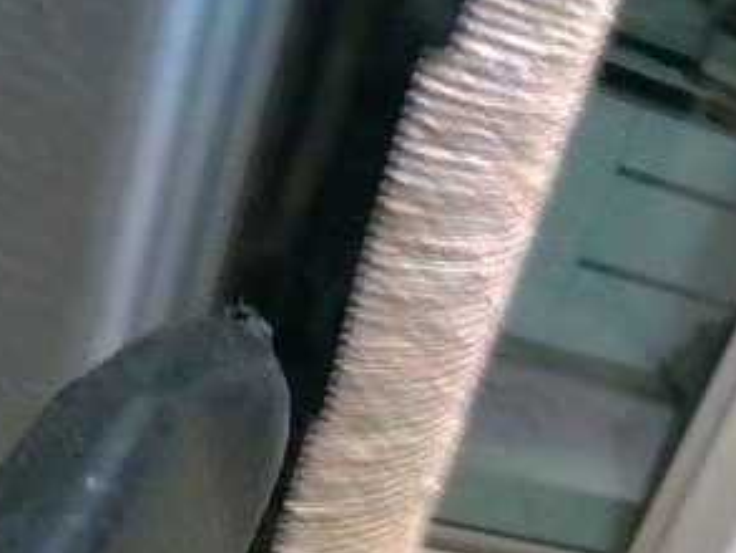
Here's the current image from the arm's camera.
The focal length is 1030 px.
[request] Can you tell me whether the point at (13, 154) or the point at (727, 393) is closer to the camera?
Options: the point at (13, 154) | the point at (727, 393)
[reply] the point at (13, 154)
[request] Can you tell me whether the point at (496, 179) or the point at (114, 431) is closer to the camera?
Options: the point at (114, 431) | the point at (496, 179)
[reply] the point at (114, 431)
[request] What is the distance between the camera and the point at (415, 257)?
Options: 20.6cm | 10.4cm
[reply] 10.4cm
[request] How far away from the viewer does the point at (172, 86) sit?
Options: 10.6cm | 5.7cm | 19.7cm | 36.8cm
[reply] 10.6cm
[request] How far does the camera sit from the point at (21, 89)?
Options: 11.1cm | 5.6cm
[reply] 11.1cm
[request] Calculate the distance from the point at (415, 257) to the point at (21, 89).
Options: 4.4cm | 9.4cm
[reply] 4.4cm
